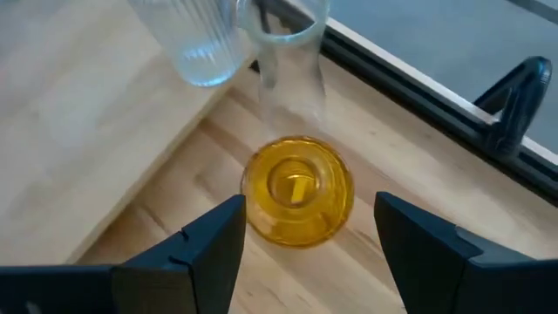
Am I right that the amber vase at (297, 189) is closer to the camera than pixel (537, 188), or not? Answer: yes
Which sits closer to the camera, pixel (496, 59) or pixel (407, 128), in this frame? Answer: pixel (407, 128)
What's the range from the camera to pixel (501, 64)? (Unit: mm) Answer: 1211 mm
Pixel (105, 240) or pixel (413, 28): which one is nearer the camera? Answer: pixel (105, 240)
Estimate the true distance between pixel (501, 64) and pixel (407, 128). (Unit: mm) Answer: 1309 mm
distance from camera to pixel (318, 177)? (Unit: mm) Answer: 154 mm
Please determine how far apart the amber vase at (297, 189) and pixel (496, 59) are. (Unit: mm) Answer: 1479 mm
